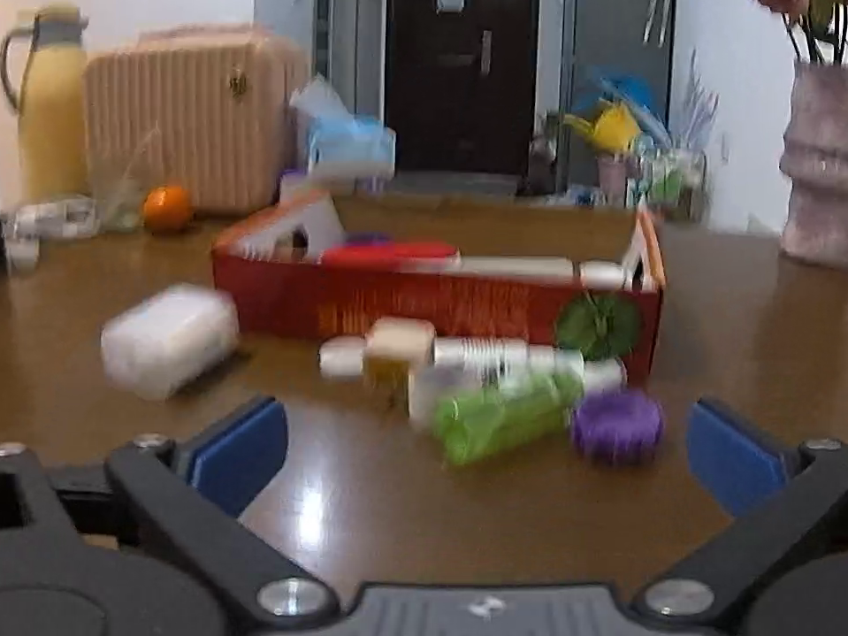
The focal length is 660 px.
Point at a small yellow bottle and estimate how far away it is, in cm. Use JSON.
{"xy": [395, 350], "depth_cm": 39.4}
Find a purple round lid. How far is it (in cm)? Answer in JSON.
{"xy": [615, 425], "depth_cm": 33.9}
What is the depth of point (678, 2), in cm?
286.4
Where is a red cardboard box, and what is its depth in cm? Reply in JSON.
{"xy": [452, 299], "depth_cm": 43.3}
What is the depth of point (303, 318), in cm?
45.7
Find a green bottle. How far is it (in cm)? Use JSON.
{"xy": [506, 415], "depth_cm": 34.1}
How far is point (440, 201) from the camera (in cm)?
64.7
